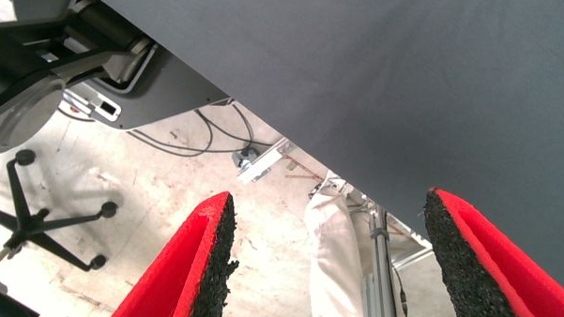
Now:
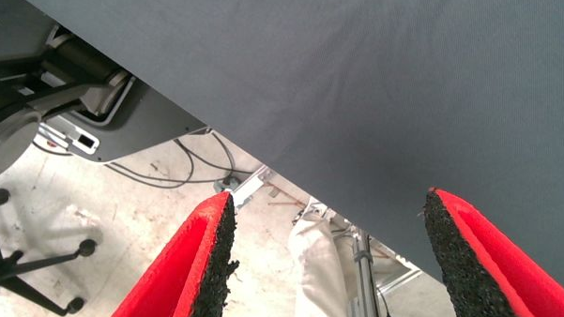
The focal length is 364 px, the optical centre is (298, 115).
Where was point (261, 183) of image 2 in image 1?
[279, 156]
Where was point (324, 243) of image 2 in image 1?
[340, 218]
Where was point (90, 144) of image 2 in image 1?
[112, 111]
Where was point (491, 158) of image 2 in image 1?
[553, 154]
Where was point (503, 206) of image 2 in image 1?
[559, 206]
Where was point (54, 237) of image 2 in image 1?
[78, 198]
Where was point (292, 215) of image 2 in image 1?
[308, 188]
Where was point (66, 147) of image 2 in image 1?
[88, 113]
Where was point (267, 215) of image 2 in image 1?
[284, 187]
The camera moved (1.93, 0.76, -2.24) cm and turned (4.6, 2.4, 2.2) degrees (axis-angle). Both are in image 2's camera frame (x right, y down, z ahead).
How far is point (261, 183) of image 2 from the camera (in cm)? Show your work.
Match in image 1: (279, 156)
Lens distortion: small
Corrected for the turn = (279, 156) rotated by (-4.6, -2.4, -2.2) degrees = (266, 187)
Parallax in x = 266 − 261 = 5 px, too small to triangulate
Depth by eye ≈ 122.9 cm
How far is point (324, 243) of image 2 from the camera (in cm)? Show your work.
Match in image 1: (340, 218)
Lens distortion: small
Corrected for the turn = (340, 218) rotated by (-4.6, -2.4, -2.2) degrees = (330, 248)
Parallax in x = 330 − 324 = 6 px, too small to triangulate
Depth by eye ≈ 126.8 cm
